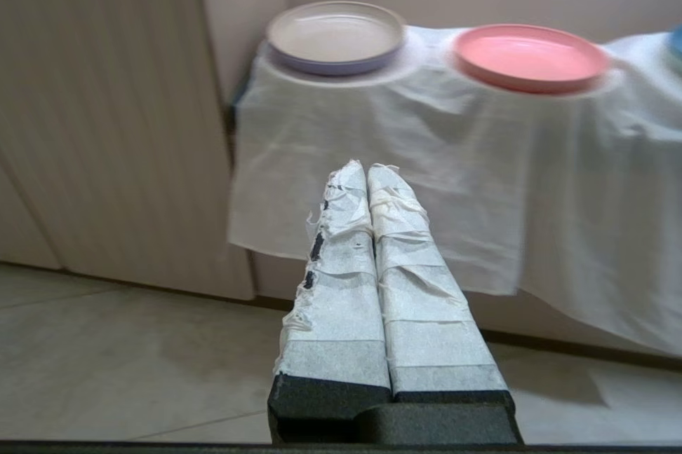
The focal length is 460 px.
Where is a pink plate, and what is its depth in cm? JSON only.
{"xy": [527, 59], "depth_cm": 63.4}
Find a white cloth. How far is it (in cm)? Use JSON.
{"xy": [596, 192], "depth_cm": 57.1}
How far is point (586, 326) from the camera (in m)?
0.768
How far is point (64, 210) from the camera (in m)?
0.807
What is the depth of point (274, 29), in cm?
65.8
